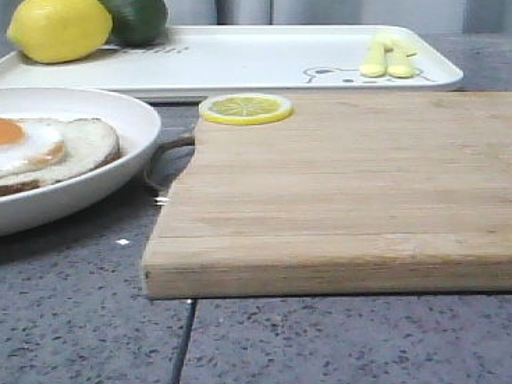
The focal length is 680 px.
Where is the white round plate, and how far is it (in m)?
(137, 128), 0.394 m
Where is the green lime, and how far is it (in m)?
(139, 14), 0.656 m
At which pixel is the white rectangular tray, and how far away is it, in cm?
(362, 67), 57.0 cm
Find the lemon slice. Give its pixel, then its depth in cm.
(276, 109), 41.2 cm
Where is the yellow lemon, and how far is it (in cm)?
(54, 25), 58.9 cm
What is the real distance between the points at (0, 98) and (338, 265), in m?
0.291
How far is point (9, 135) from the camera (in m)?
0.343
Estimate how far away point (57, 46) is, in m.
0.596
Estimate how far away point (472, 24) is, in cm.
82.9
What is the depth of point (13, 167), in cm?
32.4
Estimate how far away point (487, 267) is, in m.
0.258
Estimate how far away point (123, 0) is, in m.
0.653
